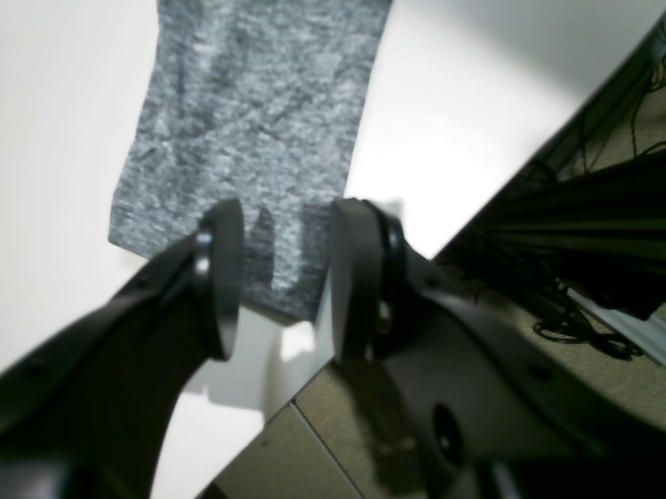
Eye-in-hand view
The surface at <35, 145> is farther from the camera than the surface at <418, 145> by 4cm.
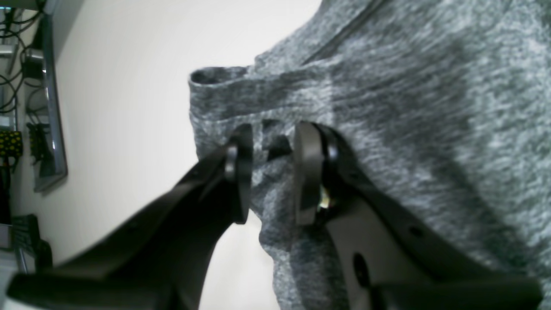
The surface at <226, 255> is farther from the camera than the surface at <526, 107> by 12cm.
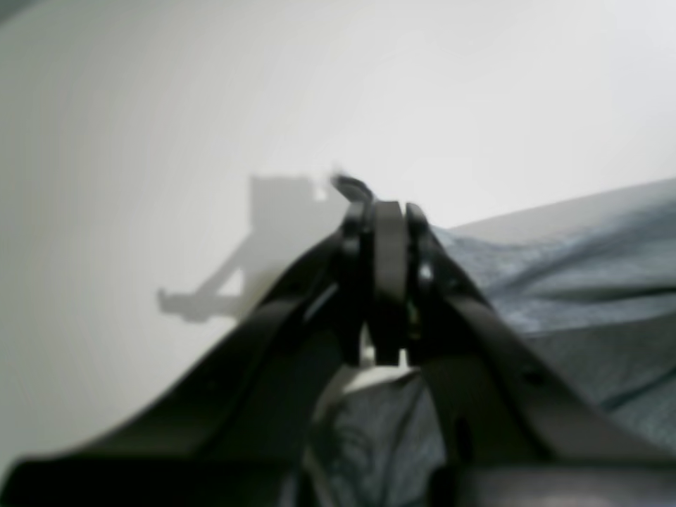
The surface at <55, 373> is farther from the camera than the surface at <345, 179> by 4cm.
